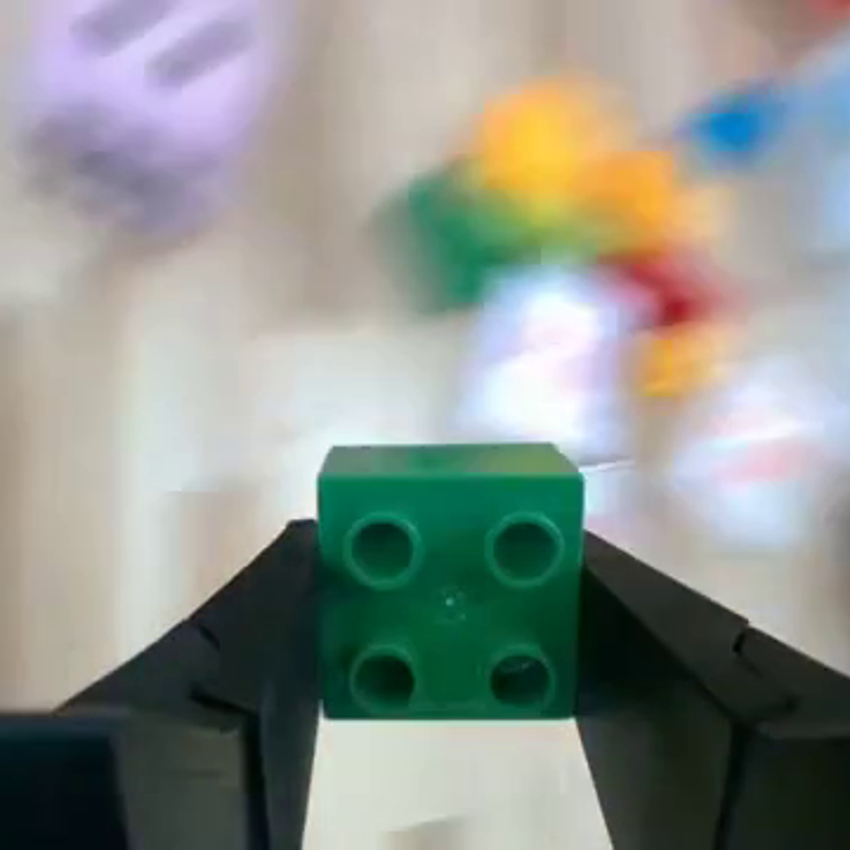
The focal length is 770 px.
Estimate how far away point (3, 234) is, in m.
0.319
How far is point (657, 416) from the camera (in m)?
0.417
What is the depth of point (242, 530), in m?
0.329
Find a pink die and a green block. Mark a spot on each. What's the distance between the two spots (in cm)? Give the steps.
Pink die: pixel (152, 67), depth ≈ 34.8 cm
Green block: pixel (447, 518), depth ≈ 8.8 cm
Difference across the image ≈ 20.6 cm
Depth difference = 34.8 - 8.8 = 26.0 cm
Straight-line distance = √(difference across the image² + depth difference²) = √(20.6² + 26.0²) = 33.2 cm
